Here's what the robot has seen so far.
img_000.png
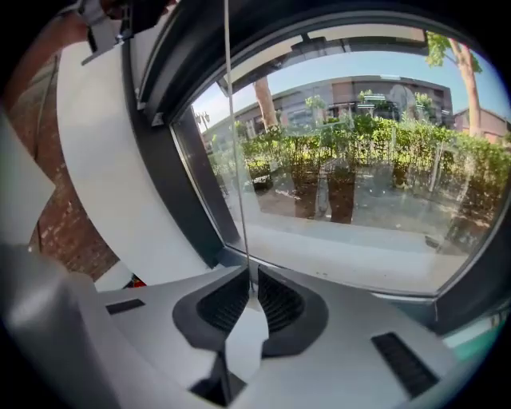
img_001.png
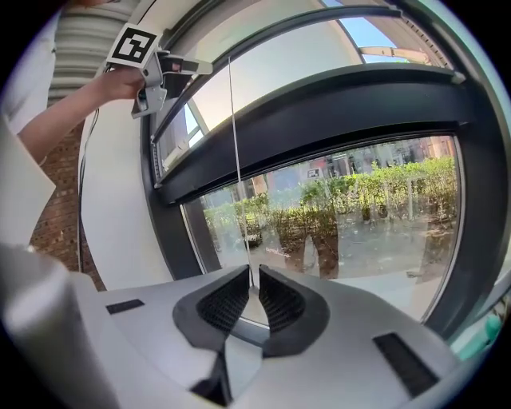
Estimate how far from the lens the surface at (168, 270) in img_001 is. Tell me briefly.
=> The camera is 39.0cm from the surface at (168, 270) in img_001.
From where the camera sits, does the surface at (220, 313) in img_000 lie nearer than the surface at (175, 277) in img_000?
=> Yes.
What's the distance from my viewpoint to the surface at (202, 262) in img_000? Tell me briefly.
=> Approximately 52.2cm.
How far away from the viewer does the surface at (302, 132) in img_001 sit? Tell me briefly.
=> Estimated at 14.1cm.
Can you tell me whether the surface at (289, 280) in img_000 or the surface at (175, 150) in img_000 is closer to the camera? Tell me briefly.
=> It's the surface at (289, 280) in img_000.
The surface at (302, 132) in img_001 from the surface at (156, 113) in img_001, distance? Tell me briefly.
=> 59.8cm
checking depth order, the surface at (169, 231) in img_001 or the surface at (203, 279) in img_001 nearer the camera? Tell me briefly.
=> The surface at (203, 279) in img_001 is closer.
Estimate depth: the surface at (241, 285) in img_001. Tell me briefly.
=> About 9.0cm.
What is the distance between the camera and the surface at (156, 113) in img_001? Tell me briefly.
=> 35.1cm from the camera.
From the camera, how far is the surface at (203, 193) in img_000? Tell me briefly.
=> 45.4cm, roughly.
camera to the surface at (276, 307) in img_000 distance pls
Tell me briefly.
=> The surface at (276, 307) in img_000 sits about 7.4cm away.
